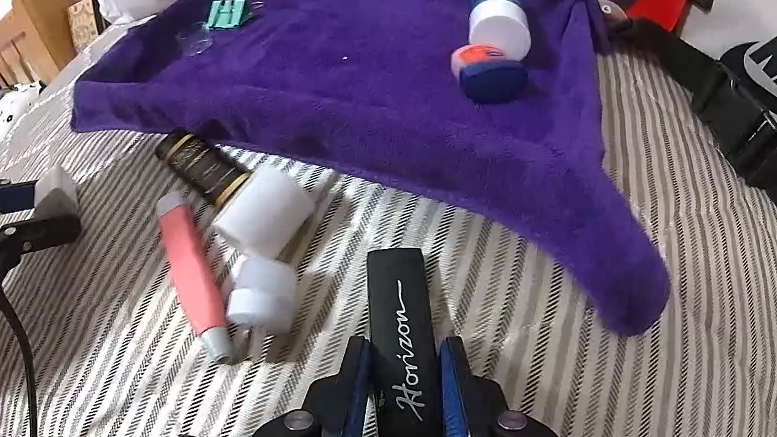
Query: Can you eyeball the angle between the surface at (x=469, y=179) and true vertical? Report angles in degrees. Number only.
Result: 1
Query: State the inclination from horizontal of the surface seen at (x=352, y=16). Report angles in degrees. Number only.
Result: 1
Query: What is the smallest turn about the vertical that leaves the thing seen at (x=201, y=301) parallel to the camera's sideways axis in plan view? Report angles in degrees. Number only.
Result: 59
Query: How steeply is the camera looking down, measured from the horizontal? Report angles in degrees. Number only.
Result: 55
